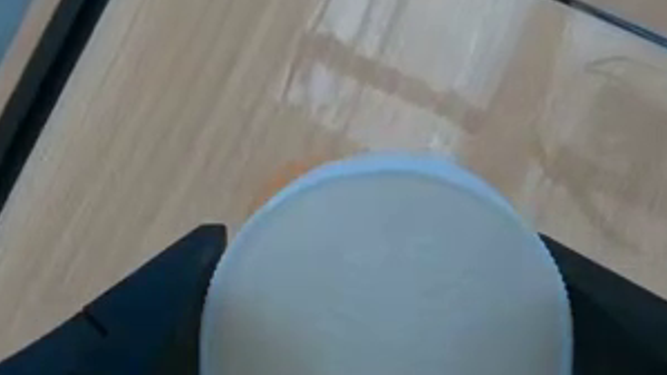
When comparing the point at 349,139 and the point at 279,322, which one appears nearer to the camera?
the point at 279,322

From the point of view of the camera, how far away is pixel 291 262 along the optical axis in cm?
8.3

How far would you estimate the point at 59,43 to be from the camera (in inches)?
7.62

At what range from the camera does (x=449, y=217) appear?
0.274ft

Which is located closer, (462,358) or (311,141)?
(462,358)

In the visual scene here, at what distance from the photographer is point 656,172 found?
0.558 ft

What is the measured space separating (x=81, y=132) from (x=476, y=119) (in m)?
0.095

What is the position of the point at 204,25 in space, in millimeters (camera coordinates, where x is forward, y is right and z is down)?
(173, -32, -40)

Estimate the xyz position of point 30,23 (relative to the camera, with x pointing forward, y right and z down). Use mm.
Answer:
(210, -91, -49)

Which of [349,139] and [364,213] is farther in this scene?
[349,139]

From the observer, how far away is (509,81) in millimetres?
172

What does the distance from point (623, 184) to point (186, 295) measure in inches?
4.84

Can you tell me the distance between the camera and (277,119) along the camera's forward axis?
0.564ft

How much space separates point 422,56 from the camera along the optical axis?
0.172 metres

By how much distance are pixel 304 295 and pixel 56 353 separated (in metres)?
0.027

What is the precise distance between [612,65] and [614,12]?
5.5 cm

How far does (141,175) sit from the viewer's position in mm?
172

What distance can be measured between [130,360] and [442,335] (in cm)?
3.5

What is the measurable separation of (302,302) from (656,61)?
0.127 meters

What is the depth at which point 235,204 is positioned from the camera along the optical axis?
0.561 ft

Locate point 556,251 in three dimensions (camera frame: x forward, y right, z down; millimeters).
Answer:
(98, 30, 8)
